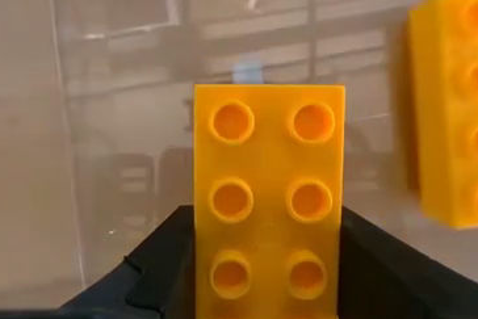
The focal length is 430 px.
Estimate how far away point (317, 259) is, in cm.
9.0
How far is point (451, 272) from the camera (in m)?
0.07
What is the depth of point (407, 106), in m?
0.15
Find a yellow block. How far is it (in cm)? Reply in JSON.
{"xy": [268, 126], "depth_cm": 9.2}
